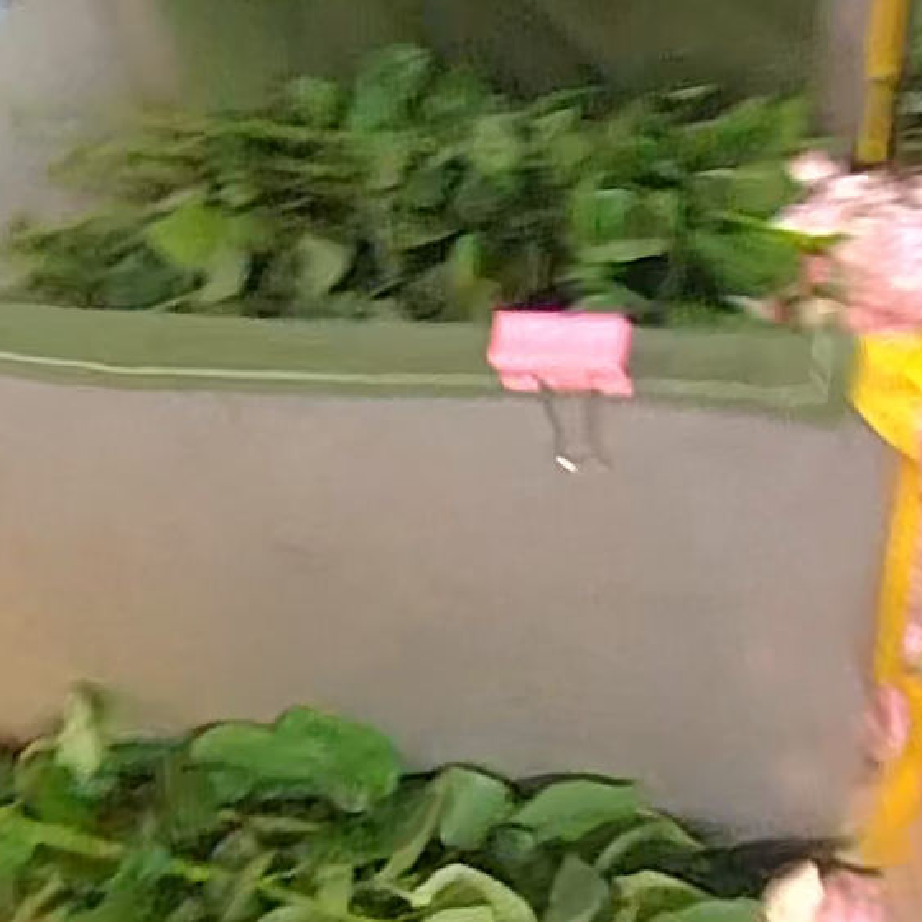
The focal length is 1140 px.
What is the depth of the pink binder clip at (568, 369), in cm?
28.7
